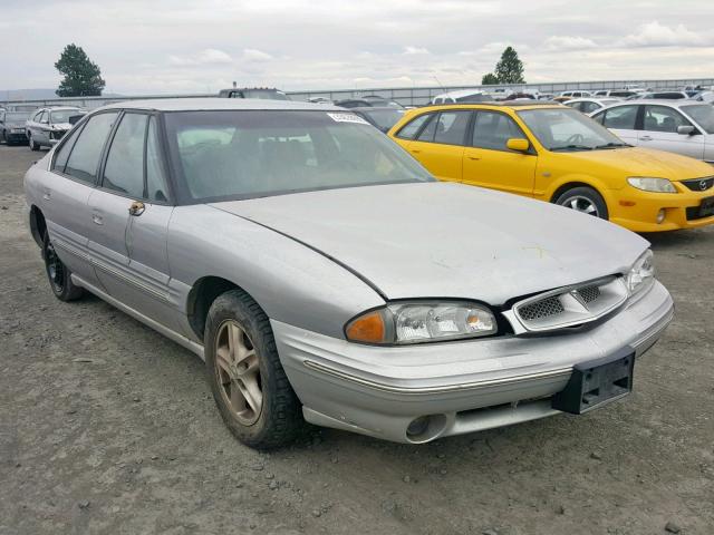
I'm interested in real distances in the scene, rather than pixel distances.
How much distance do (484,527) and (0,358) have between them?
10.2 ft

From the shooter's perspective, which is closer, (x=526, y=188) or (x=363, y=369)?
(x=363, y=369)

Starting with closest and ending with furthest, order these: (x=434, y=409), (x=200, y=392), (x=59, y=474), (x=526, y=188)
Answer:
(x=434, y=409) < (x=59, y=474) < (x=200, y=392) < (x=526, y=188)

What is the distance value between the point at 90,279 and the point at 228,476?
2.08 metres

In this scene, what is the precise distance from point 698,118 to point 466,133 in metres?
4.07

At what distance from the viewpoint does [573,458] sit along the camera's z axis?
2.77 m

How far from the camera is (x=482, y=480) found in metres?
2.62

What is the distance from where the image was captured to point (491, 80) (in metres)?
65.0

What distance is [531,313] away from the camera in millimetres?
2432

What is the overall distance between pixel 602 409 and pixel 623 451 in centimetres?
39

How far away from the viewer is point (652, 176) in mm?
6465

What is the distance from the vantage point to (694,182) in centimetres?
663

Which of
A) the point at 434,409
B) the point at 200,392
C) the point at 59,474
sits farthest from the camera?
the point at 200,392

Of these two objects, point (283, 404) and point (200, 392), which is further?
point (200, 392)

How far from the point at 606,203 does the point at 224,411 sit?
4873 mm

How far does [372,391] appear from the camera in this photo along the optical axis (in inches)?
88.7

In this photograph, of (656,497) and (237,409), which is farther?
(237,409)

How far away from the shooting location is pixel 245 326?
2.69 meters

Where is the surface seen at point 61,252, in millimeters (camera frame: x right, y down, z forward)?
(-1998, -102, 4543)

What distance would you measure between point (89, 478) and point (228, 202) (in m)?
1.34

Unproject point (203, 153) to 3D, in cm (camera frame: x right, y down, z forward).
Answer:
(-77, -58, 338)

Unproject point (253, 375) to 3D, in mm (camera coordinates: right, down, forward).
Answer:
(-431, 449, 2801)

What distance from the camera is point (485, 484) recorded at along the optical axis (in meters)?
2.60
